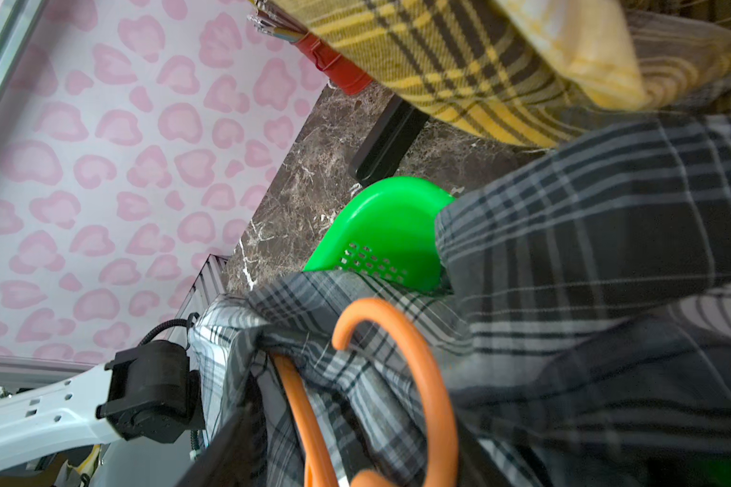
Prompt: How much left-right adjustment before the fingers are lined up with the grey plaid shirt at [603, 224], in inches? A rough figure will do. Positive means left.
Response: -4

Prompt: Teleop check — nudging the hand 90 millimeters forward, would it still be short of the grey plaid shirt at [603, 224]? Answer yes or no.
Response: no

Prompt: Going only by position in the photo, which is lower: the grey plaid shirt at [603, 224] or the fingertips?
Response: the fingertips

